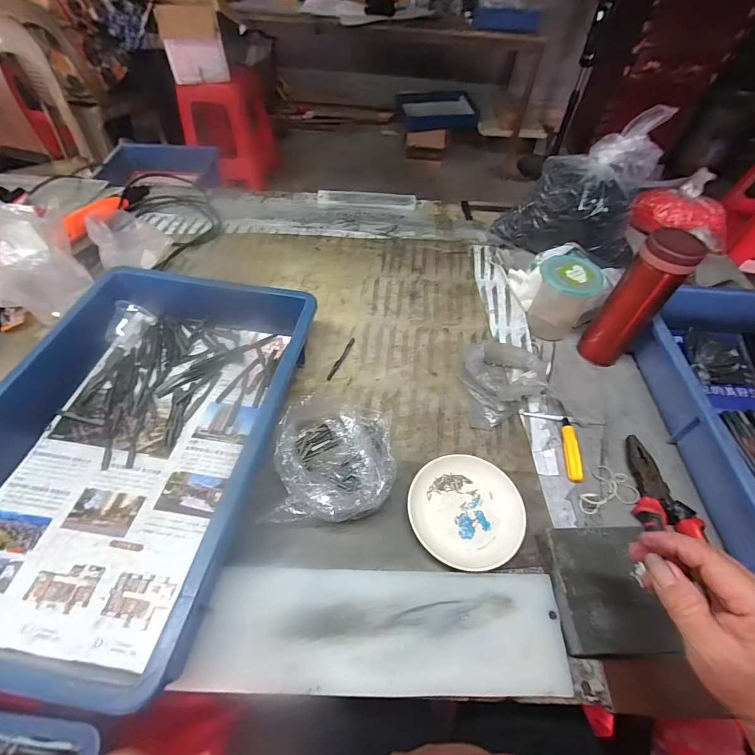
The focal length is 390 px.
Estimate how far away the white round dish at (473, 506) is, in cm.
41.8
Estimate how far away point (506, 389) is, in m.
0.493
